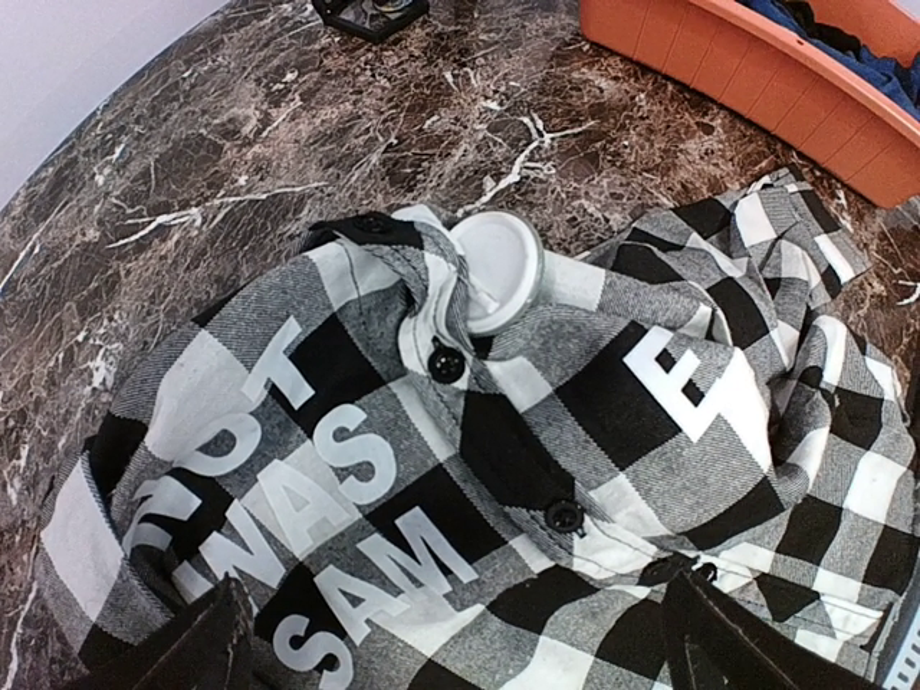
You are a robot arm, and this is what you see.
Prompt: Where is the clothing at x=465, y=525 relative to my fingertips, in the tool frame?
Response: right by 0.003 meters, down by 0.035 meters and forward by 0.061 meters

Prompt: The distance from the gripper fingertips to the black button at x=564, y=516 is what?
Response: ~0.067 meters

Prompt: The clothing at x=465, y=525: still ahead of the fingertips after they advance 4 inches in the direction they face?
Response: no

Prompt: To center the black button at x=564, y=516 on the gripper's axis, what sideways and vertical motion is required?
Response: right by 0.034 meters and down by 0.024 meters

